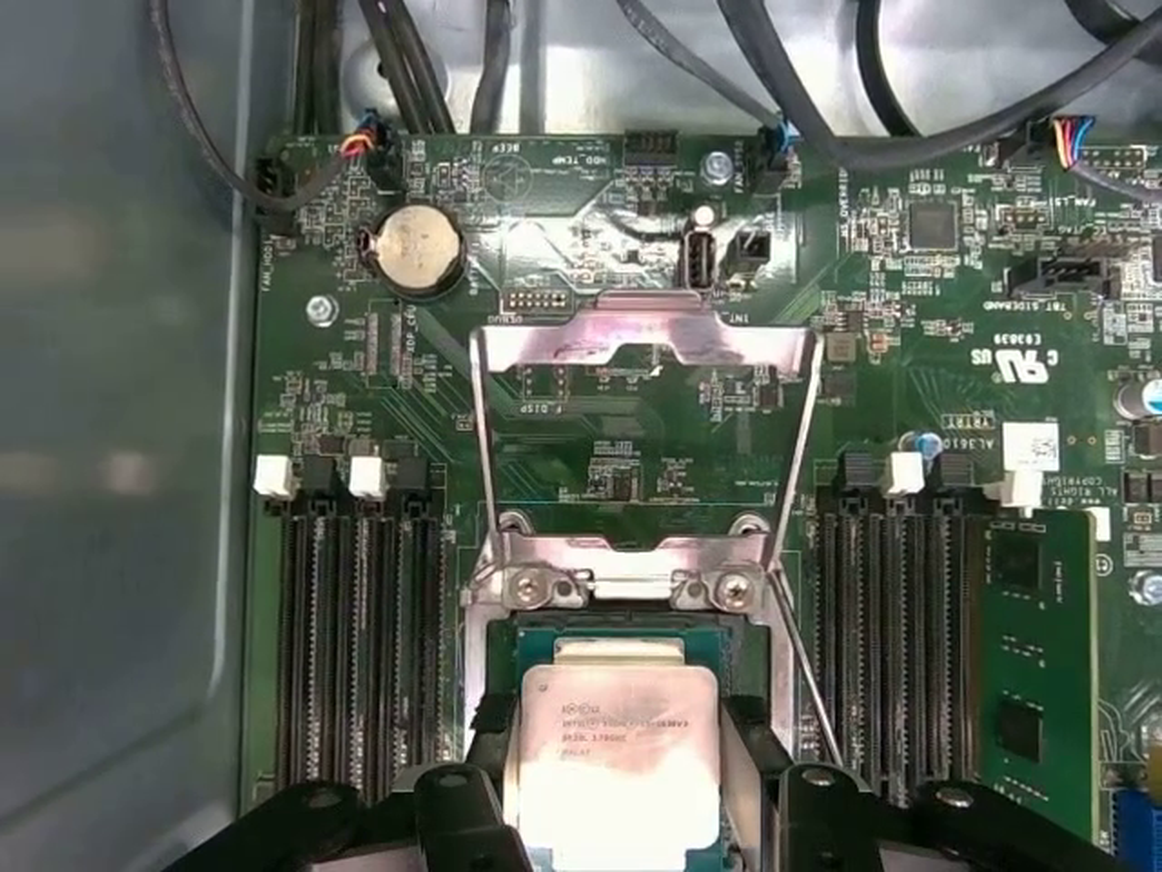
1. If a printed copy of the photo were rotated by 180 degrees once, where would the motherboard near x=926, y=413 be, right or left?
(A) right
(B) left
(B)
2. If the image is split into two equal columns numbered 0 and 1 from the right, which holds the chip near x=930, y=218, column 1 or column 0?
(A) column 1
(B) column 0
(B)
